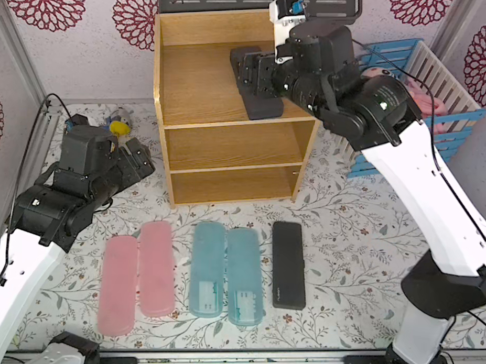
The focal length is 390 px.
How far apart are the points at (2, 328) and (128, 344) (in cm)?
44.5
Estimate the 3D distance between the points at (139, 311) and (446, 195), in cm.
65.3
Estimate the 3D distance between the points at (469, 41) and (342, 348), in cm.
83.1
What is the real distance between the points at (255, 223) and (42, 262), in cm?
61.0
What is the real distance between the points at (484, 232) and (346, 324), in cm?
47.7
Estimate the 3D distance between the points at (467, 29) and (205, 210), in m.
0.84
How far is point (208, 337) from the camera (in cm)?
80.8
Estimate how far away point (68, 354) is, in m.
0.63
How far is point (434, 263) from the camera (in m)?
0.47
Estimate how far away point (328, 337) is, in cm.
80.9
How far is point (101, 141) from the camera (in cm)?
53.1
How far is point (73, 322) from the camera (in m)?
0.83
